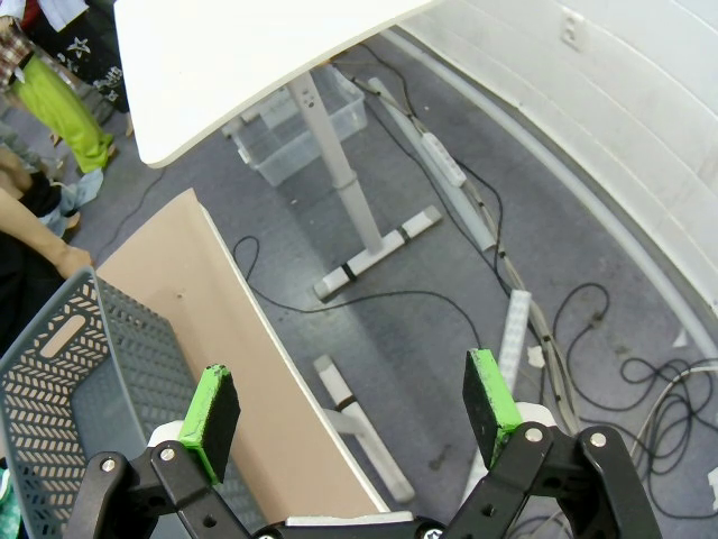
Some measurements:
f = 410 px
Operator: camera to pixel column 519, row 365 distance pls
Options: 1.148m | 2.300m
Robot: 1.148m
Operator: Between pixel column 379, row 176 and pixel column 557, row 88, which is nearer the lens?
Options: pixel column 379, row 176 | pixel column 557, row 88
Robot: pixel column 557, row 88
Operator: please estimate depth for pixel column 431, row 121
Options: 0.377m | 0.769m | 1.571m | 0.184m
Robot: 1.571m
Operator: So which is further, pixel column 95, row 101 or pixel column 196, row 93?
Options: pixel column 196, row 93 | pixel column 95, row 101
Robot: pixel column 95, row 101
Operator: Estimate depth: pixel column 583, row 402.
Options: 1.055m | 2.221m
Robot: 1.055m
